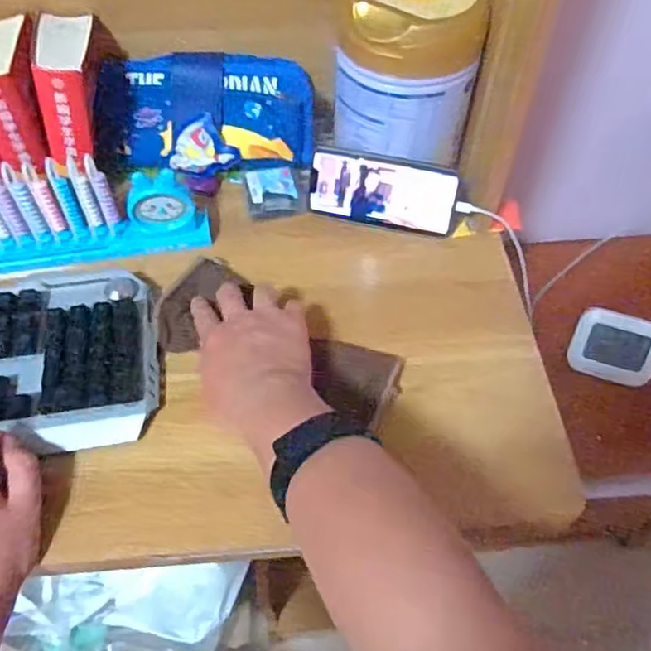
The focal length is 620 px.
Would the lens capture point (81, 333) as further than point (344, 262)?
No

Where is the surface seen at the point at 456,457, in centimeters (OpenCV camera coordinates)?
(11.0, 11.0, 51.6)

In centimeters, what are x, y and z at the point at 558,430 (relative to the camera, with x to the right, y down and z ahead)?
(18.8, 8.5, 49.9)

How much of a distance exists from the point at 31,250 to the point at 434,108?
0.40m

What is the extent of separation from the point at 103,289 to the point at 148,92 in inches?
8.73

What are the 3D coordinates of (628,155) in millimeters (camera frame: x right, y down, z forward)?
(419, -236, 857)

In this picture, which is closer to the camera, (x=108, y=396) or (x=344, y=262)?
(x=108, y=396)

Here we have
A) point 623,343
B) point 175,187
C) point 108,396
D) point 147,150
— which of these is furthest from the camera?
point 623,343

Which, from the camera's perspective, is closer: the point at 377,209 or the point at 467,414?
the point at 467,414

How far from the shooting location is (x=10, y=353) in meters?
0.50

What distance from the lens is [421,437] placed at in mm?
525

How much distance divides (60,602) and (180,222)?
1.986 ft

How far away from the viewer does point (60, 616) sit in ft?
2.75

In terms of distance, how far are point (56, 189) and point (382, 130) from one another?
29.9 cm

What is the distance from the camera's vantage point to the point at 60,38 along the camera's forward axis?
55.8 cm

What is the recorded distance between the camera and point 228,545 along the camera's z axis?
46.9 centimetres

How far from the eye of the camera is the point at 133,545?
1.512 ft

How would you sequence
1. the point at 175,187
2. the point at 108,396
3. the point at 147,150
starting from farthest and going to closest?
1. the point at 147,150
2. the point at 175,187
3. the point at 108,396

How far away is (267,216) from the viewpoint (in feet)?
2.02

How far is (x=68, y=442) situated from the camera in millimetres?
475

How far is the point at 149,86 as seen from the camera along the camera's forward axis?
62.3 centimetres

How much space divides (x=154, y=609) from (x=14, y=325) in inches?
19.29

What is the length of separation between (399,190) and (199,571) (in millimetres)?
560
